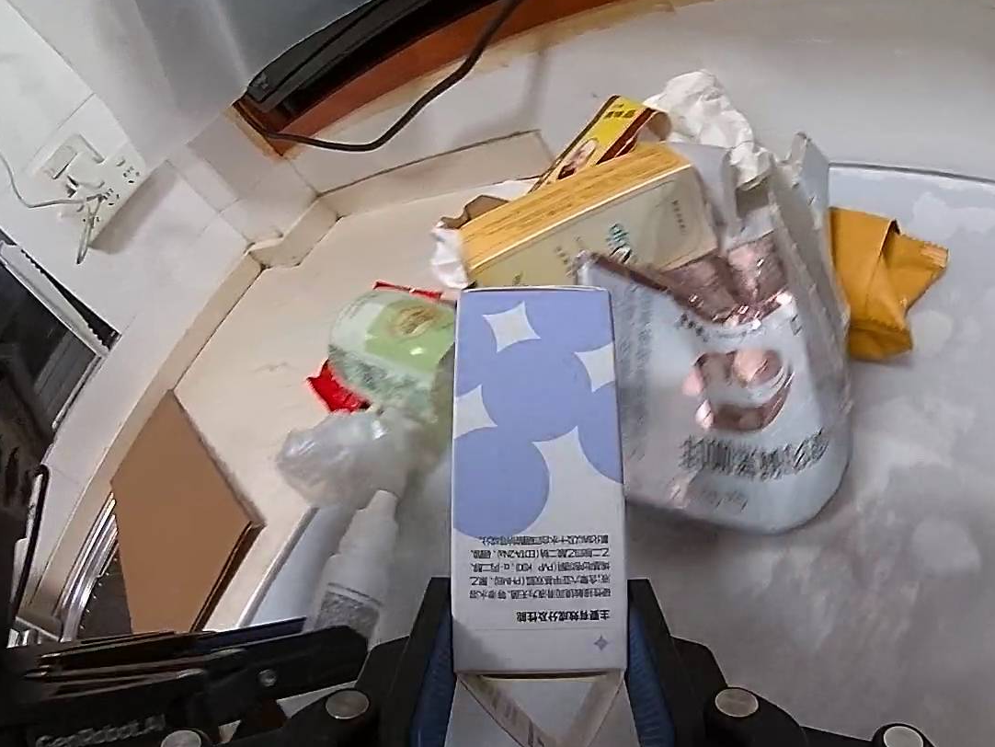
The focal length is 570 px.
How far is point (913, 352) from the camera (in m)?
0.18
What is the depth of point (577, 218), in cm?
23.5
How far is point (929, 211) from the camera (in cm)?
21.5
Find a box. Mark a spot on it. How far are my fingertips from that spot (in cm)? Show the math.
Where the fingertips would meet: pixel (532, 613), depth ≈ 12.9 cm
Box: pixel (536, 474), depth ≈ 11.9 cm
Ahead = object depth − fingertip depth = 11.9 − 12.9 = -1.0 cm
Right of the fingertips ≈ 0.1 cm
Down from the fingertips ≈ -3.3 cm
Distance = √(ahead² + right² + down²) = √((-1.0)² + 0.1² + (-3.3)²) = 3.4 cm
